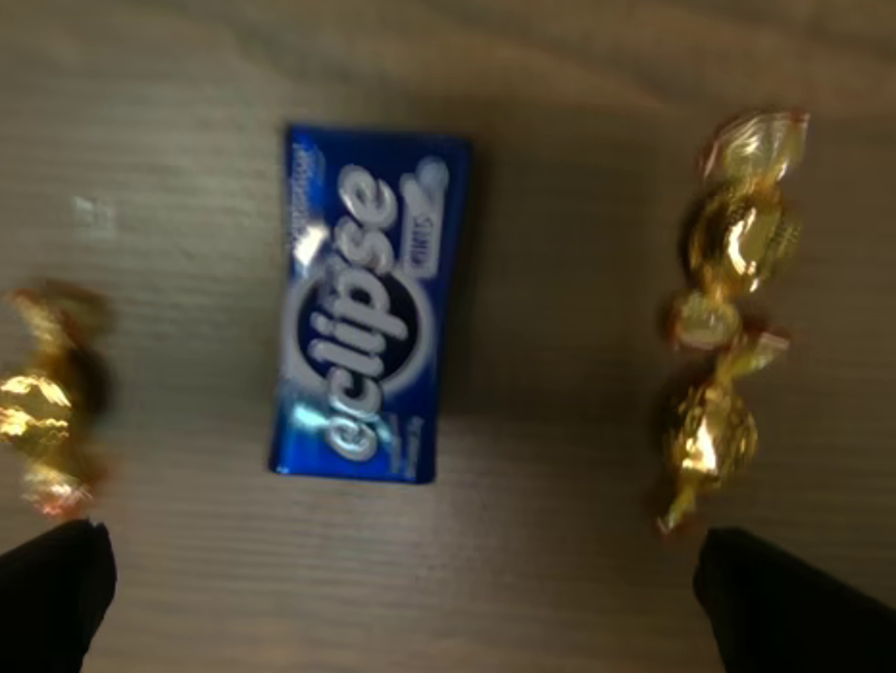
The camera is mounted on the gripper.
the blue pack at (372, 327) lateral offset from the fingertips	1.0 centimetres to the left
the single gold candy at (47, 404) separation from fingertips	10.2 centimetres
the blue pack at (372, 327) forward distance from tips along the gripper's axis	4.5 centimetres
